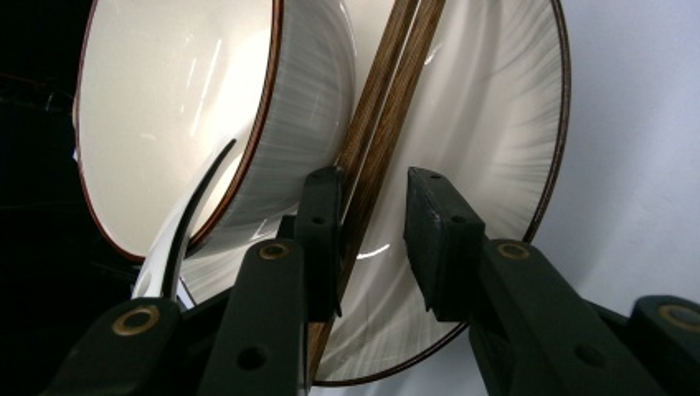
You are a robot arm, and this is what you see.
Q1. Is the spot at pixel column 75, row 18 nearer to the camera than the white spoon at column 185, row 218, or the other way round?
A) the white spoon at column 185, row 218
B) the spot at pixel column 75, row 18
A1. A

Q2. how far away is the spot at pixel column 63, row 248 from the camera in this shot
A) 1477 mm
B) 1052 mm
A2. B

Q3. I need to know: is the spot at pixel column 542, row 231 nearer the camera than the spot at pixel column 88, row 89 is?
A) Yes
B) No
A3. A

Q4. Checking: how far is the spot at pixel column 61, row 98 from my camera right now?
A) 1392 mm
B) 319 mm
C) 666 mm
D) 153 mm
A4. A

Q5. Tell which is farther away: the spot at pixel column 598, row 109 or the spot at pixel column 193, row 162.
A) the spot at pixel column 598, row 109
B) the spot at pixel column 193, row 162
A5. B

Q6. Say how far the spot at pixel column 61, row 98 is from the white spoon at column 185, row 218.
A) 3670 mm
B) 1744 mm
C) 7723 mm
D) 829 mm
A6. B

